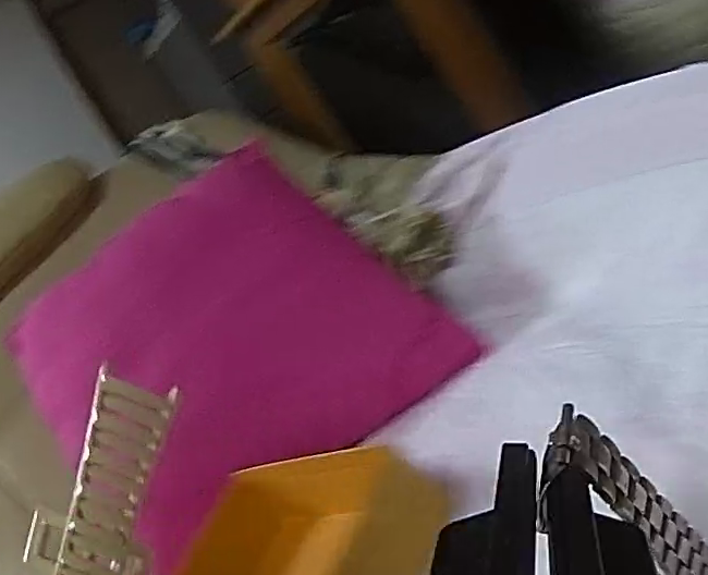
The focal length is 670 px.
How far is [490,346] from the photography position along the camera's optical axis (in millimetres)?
590

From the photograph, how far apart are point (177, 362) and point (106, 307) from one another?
115 mm

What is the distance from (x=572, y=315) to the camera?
55.0cm

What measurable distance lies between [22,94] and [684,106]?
4.321 meters

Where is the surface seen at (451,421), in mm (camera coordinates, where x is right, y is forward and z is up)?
(74, 515, -105)

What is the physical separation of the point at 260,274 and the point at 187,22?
3940mm

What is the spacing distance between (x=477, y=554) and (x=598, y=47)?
105.3cm

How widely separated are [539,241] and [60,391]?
504mm

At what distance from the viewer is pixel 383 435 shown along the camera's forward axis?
1.878 feet

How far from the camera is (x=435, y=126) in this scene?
1034 mm

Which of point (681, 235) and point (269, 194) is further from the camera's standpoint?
point (269, 194)

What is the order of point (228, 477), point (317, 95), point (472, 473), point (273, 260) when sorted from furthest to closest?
1. point (317, 95)
2. point (273, 260)
3. point (228, 477)
4. point (472, 473)

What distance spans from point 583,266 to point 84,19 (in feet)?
15.083

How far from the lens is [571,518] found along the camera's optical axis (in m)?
0.097

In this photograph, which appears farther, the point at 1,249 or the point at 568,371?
the point at 1,249

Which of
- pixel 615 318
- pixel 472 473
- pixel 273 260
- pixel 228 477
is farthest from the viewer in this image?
pixel 273 260

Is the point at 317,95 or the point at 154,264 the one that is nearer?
the point at 154,264

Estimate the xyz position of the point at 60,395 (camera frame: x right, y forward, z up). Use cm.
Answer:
(-30.6, 63.6, -10.6)

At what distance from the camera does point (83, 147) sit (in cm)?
409.9

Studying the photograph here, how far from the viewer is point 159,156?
105.1 centimetres

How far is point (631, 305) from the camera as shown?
48.5 cm

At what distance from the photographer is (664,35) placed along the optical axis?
89.5cm

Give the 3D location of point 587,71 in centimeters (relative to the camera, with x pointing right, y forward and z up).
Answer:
(35.5, 97.2, 34.4)
